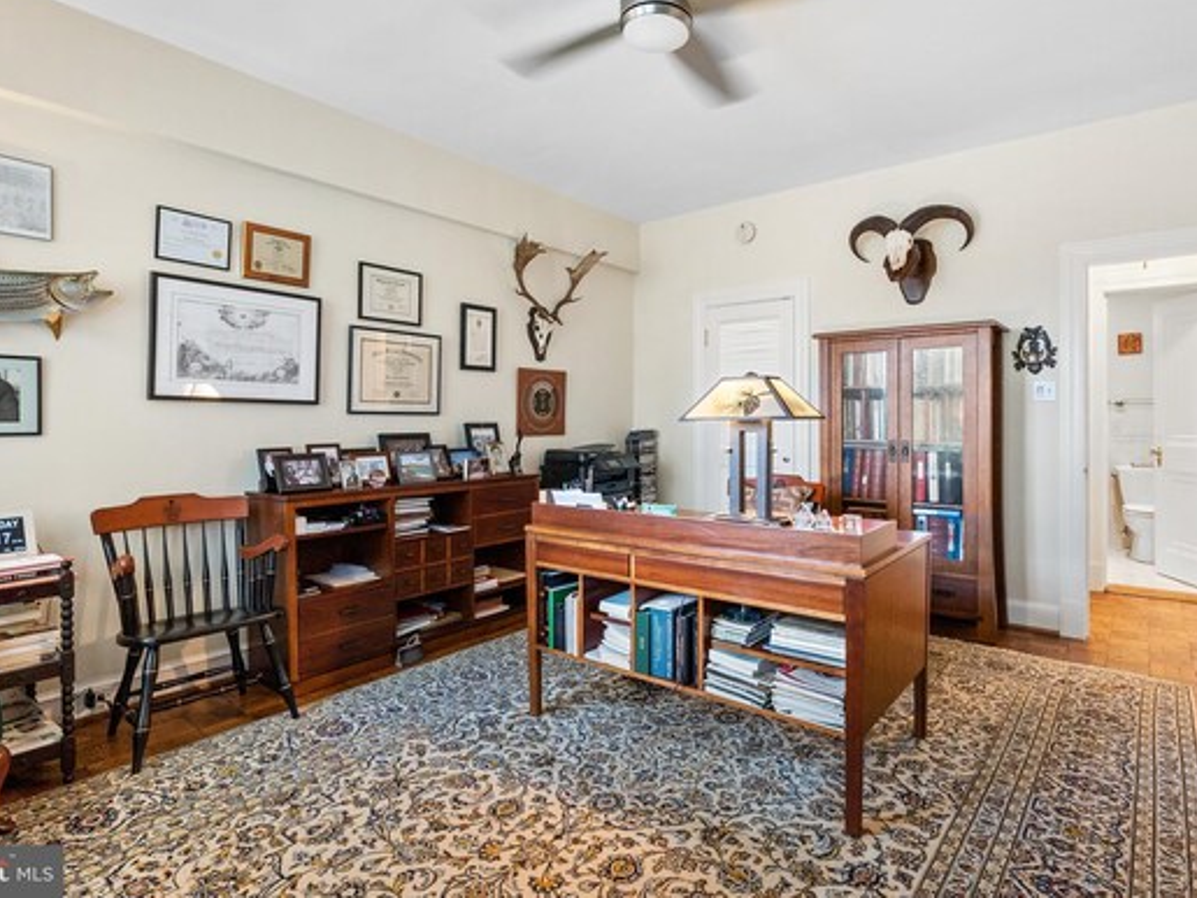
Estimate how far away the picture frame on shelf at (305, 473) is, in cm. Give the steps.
Edge pixels: (271, 480), (332, 474)
Real size ≈ 28.6 cm
Size in the image = √((332 - 271)² + (480 - 474)²) = 61 px
Focal length ≈ 670 px
Depth = focal length · real size / size in the image = 670 · 28.6 / 61 = 314.1 cm
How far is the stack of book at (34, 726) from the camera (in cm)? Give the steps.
Edge pixels: (21, 688), (21, 756)
Real size ≈ 22.9 cm
Size in the image = 756 - 688 = 68 px
Depth = focal length · real size / size in the image = 670 · 22.9 / 68 = 225.6 cm
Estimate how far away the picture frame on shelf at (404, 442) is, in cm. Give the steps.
Edge pixels: (377, 443), (432, 441)
Real size ≈ 30.7 cm
Size in the image = √((432 - 377)² + (443 - 441)²) = 55 px
Depth = focal length · real size / size in the image = 670 · 30.7 / 55 = 374.0 cm
